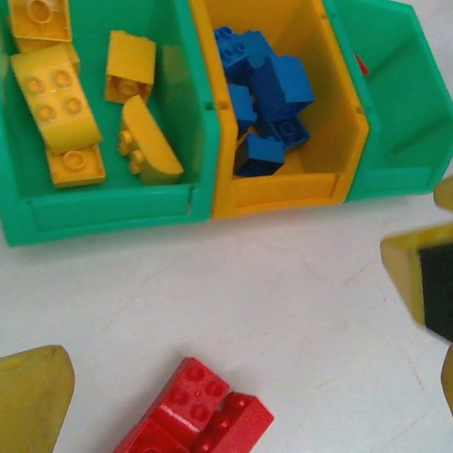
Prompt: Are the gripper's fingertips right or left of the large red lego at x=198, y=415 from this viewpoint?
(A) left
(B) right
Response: (B) right

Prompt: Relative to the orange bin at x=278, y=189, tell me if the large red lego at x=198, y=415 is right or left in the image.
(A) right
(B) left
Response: (B) left

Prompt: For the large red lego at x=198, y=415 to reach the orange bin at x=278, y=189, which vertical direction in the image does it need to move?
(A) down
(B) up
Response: (B) up

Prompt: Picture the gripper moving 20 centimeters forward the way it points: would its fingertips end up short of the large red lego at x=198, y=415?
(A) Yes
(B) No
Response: (B) No

